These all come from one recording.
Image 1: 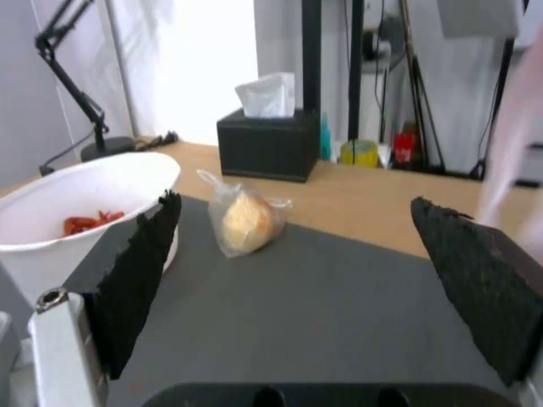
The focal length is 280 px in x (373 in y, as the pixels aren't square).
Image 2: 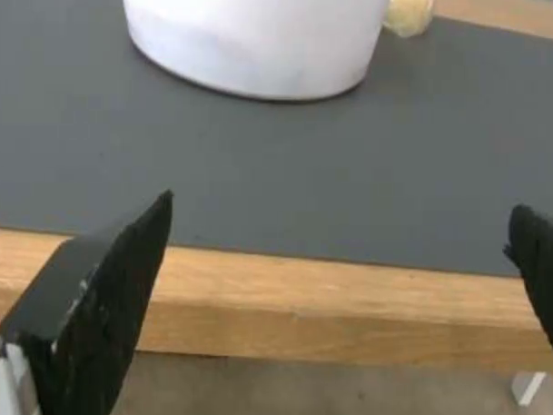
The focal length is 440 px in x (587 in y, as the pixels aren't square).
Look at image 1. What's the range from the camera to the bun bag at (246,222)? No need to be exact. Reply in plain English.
Relative to the camera, the bun bag at (246,222) sits at a depth of 394 mm.

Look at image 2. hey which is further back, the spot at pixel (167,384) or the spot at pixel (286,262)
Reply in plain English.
Between the spot at pixel (286,262) and the spot at pixel (167,384), the one that lies farther from the camera is the spot at pixel (167,384).

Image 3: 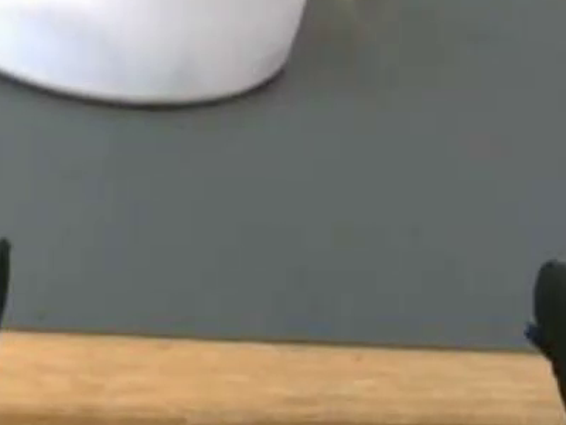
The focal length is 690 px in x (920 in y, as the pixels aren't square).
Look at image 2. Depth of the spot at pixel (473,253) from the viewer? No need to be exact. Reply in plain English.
As far as I can tell, the spot at pixel (473,253) is 222 mm from the camera.

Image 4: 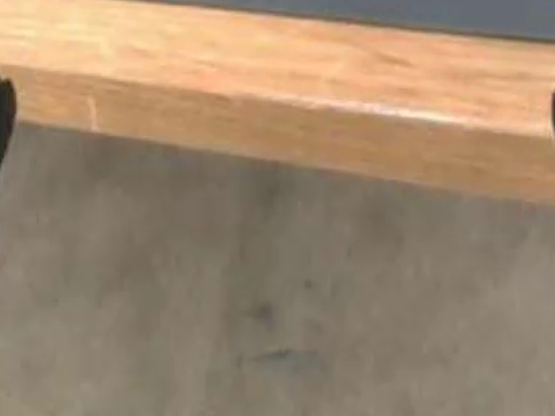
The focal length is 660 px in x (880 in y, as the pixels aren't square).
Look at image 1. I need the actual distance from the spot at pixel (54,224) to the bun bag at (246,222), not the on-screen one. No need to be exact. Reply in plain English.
The spot at pixel (54,224) and the bun bag at (246,222) sit about 293 mm from each other.

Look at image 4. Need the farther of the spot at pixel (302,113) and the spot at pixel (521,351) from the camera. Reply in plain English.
Of the spot at pixel (302,113) and the spot at pixel (521,351), the more distant from the viewpoint is the spot at pixel (521,351).

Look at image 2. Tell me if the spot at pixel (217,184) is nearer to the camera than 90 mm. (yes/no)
no

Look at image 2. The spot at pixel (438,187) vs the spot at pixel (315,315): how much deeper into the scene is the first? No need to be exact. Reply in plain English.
Measured from the camera, the spot at pixel (438,187) sits behind the spot at pixel (315,315) by 75 mm.

